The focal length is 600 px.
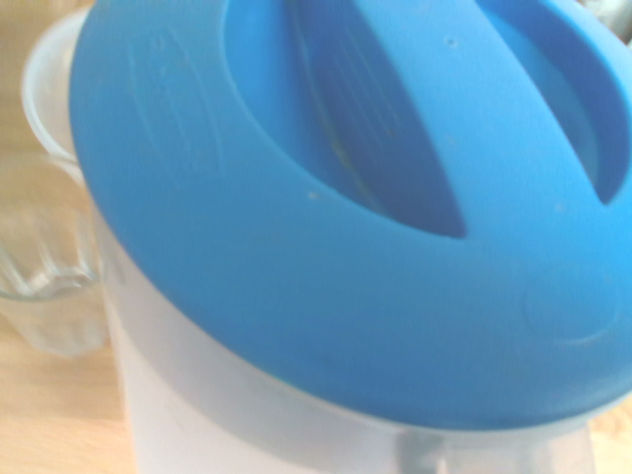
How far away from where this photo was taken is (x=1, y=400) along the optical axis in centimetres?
36.6

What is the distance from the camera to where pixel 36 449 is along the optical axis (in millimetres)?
360

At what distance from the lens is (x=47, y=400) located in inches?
14.61

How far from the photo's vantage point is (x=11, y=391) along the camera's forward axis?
369mm

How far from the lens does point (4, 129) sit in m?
0.438

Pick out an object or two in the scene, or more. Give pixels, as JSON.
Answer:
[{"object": "lid", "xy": [346, 197]}]

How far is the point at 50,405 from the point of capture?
0.370 meters
